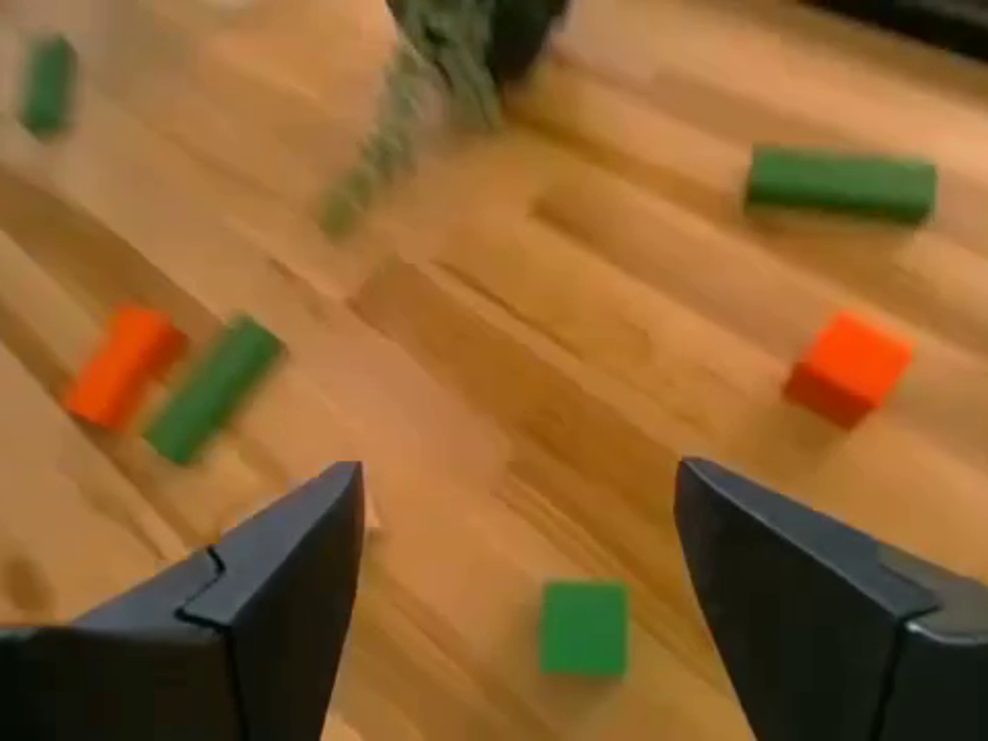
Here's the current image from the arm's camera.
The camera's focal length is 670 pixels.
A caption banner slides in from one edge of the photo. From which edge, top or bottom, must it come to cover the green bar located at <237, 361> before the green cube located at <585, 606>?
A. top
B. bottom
A. top
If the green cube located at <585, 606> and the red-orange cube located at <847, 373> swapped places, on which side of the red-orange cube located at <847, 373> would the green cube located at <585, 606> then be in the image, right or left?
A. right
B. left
A. right
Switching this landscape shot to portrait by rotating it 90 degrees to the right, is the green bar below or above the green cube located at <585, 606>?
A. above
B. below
A. above
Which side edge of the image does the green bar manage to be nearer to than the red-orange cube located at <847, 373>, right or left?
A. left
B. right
A. left
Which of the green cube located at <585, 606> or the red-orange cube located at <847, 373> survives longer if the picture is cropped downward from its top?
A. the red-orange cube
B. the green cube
B. the green cube
